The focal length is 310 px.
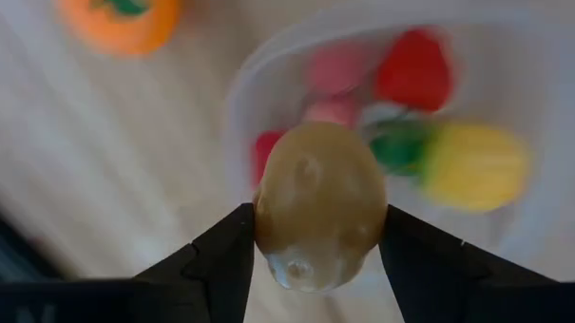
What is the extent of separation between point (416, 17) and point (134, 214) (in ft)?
0.812

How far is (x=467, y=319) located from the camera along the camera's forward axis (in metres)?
0.060

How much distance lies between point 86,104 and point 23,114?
0.054m

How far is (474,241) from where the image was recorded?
0.765 ft

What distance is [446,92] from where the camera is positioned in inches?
6.36

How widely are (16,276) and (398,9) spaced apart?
0.381 meters

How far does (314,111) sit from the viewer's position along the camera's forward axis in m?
0.194

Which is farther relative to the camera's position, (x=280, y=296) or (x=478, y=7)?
(x=280, y=296)

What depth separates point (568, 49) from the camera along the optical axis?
0.531 ft

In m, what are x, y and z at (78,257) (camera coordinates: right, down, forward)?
(-0.202, 0.093, 0.293)

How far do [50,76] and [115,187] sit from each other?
0.292 feet

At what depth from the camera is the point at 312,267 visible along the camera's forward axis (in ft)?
0.308

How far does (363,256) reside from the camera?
0.097m

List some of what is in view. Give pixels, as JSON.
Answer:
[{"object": "clear round tupperware", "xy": [240, 102]}]

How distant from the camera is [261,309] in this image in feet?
0.998

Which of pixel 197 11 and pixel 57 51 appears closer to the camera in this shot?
pixel 197 11

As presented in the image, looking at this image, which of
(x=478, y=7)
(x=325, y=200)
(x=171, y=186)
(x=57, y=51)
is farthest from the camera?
(x=171, y=186)

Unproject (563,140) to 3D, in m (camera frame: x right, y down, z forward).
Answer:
(0.169, -0.013, 0.186)
